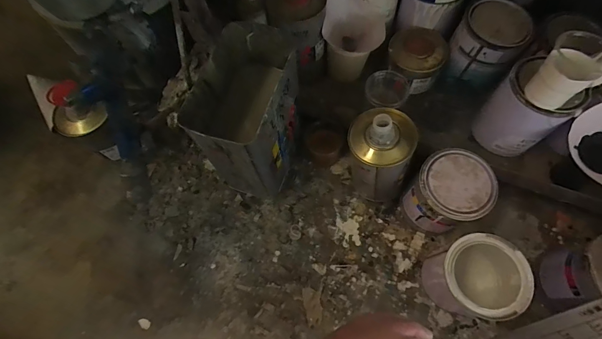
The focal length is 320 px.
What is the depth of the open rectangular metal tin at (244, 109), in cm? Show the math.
Edge pixels: (241, 21), (242, 192)
Actual size ≈ 28.4 cm
Size in the image = √((242 - 241)² + (192 - 21)²) = 171 px
Distance from the camera = focal length × actual size / size in the image = 320 × 28.4 / 171 = 53.1 cm
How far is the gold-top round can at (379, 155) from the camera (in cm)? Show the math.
Edge pixels: (383, 107), (383, 202)
Actual size ≈ 15.9 cm
Size in the image = 202 - 107 = 95 px
Distance from the camera = focal length × actual size / size in the image = 320 × 15.9 / 95 = 53.6 cm
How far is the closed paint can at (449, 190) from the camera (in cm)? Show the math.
Edge pixels: (403, 194), (498, 194)
Actual size ≈ 15.7 cm
Size in the image = 498 - 403 = 95 px
Distance from the camera = focal length × actual size / size in the image = 320 × 15.7 / 95 = 52.9 cm
